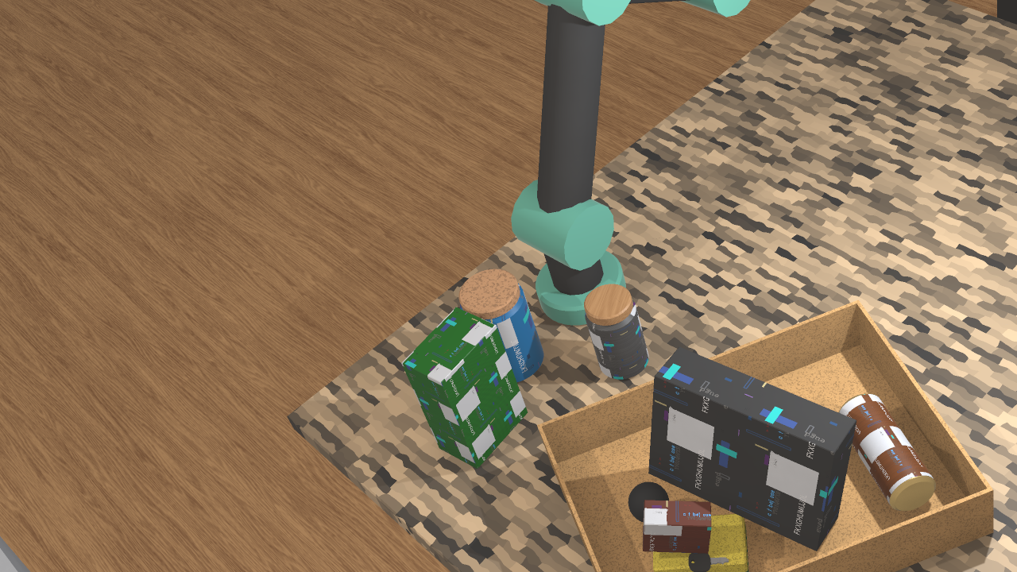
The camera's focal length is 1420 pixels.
How much distance separates the camera from the jar at (508,315)? No need to be exact.
1.7 m
Compute the depth of the box at (465,387) in camera coordinates. No need to be exact.
1.6 m
In the actual world, the jar at (508,315) is how far from the can at (888,454)? No need to be exact.
0.5 m
Depth to the spot at (956,504), please. No need to be exact.
1.4 m
What depth does the camera see the can at (888,454) at? No need to be exact.
1.5 m
What depth does the camera see the spot at (895,539) at? No need to be exact.
1.4 m
